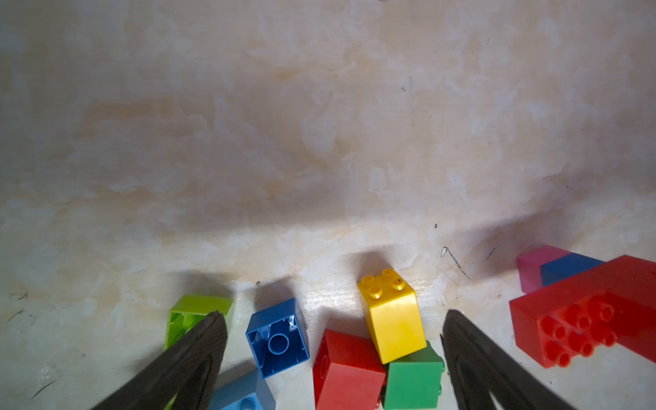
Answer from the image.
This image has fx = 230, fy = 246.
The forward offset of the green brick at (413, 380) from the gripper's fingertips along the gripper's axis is 0.8 in.
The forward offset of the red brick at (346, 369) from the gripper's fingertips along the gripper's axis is 0.8 in.
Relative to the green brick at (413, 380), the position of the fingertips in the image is higher.
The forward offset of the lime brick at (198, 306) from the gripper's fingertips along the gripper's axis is 1.4 in.
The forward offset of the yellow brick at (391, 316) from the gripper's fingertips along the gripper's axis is 1.4 in.
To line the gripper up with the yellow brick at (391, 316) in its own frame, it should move 1.5 in right and 1.6 in down.
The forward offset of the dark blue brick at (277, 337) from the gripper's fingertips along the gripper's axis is 1.3 in.
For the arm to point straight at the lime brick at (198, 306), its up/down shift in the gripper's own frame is 1.3 in down.
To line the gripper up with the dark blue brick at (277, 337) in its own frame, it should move 1.4 in left and 2.2 in down.
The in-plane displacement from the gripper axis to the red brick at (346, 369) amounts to 0.4 in right and 2.6 in down.
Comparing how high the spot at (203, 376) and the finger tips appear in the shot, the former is lower.
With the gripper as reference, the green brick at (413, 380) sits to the right.
